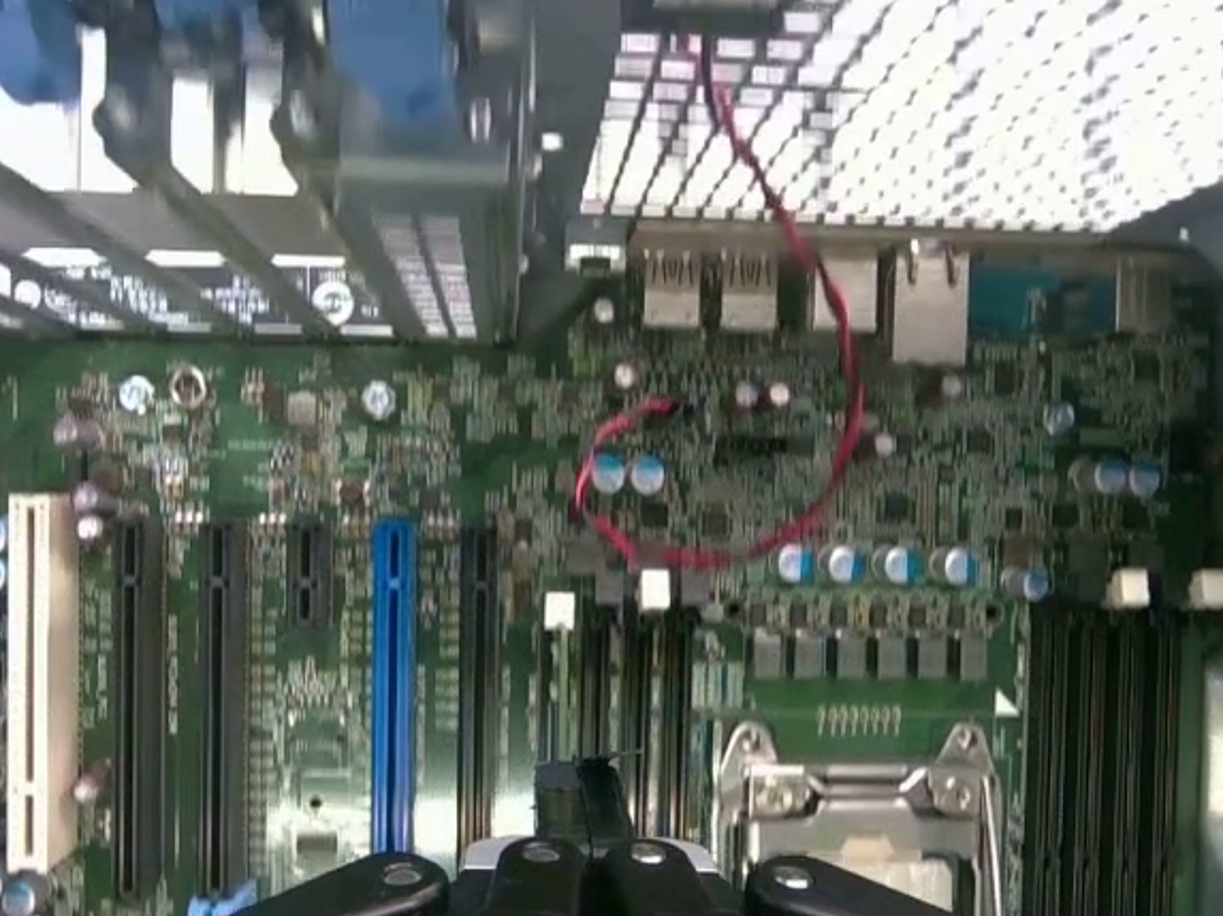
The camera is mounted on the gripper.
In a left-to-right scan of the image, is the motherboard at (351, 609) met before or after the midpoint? Before.
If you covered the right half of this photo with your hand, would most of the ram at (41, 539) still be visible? Yes.
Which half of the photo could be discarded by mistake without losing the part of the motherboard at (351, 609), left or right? Right.
